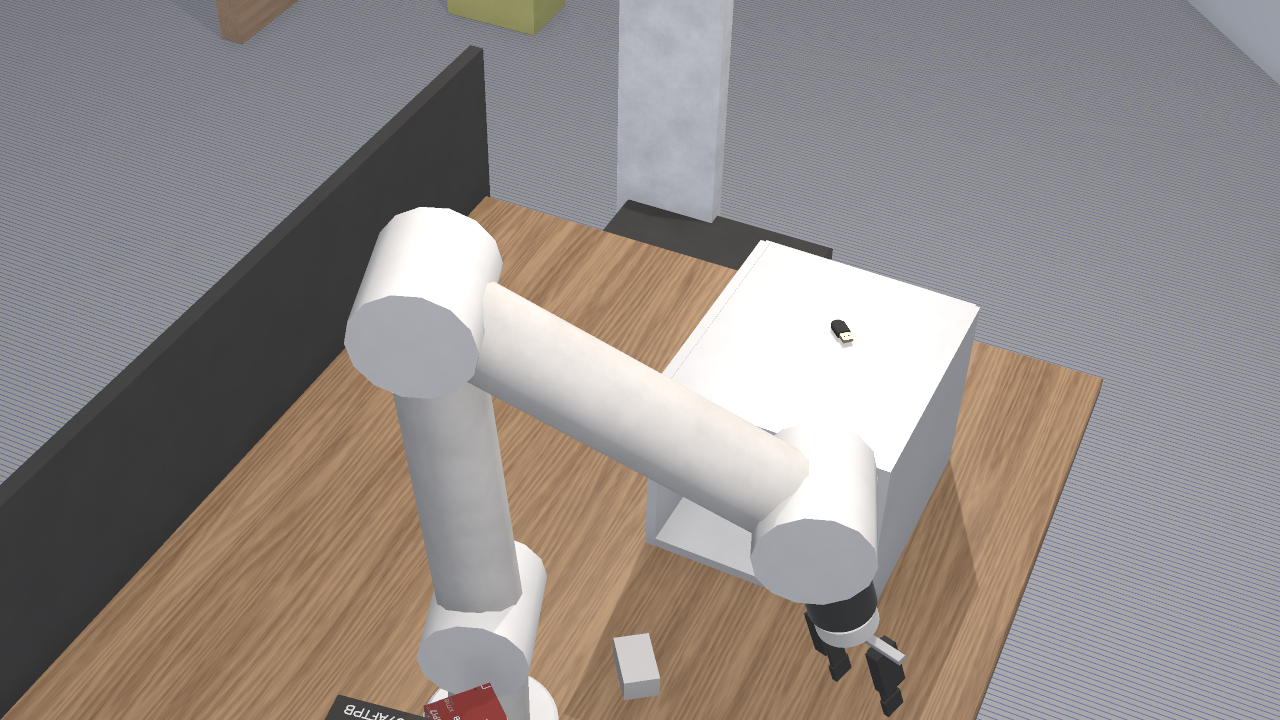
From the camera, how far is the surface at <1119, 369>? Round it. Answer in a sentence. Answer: In camera coordinates, the surface at <1119, 369> has a depth of 3.6 m.
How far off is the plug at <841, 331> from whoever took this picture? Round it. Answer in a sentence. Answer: The estimated depth of the plug at <841, 331> from the camera is 1.8 m.
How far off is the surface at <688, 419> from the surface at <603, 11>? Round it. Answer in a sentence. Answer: The vector from the surface at <603, 11> to the surface at <688, 419> has a length of 3.5 m.
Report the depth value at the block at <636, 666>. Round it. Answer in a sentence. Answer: The estimated depth of the block at <636, 666> from the camera is 1.7 m.
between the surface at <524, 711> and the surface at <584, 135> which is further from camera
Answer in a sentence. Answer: Of the surface at <524, 711> and the surface at <584, 135>, the one farther from the camera is the surface at <584, 135>.
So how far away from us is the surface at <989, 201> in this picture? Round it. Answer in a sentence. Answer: The scene depth at the surface at <989, 201> is 4.0 m.
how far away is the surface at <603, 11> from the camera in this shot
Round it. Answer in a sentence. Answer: The camera sees the surface at <603, 11> at a depth of 4.7 m.
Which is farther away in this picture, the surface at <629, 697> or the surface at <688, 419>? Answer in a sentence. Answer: Measured from the camera, the farther of the surface at <629, 697> and the surface at <688, 419> is the surface at <629, 697>.
